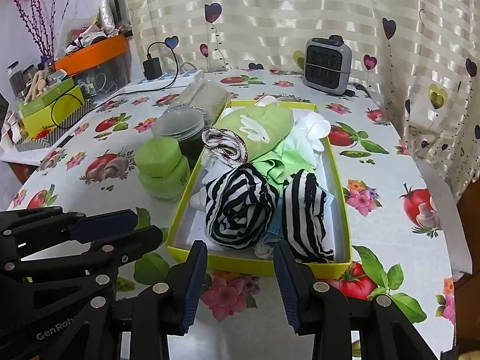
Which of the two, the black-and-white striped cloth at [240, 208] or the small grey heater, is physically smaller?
black-and-white striped cloth
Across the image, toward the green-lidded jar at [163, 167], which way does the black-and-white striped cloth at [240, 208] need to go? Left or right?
left
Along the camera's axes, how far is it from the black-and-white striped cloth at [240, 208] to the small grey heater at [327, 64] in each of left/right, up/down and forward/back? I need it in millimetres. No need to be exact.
204 to the right, 306 up, 227 forward
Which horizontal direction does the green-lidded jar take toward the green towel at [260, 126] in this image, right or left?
right
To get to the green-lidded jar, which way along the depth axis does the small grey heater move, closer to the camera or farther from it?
closer
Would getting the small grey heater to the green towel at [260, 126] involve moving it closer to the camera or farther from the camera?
closer
